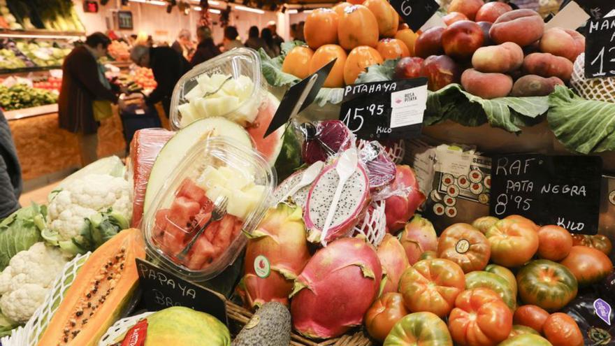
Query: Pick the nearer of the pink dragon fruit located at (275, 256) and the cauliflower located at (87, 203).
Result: pink dragon fruit
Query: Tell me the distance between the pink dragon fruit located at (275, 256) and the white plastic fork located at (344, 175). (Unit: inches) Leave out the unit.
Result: 5.3
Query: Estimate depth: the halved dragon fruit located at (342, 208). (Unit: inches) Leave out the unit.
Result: 26.2
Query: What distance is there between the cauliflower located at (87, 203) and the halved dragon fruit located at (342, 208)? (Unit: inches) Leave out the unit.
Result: 13.9
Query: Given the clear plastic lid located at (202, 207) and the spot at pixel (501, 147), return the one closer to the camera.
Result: clear plastic lid located at (202, 207)
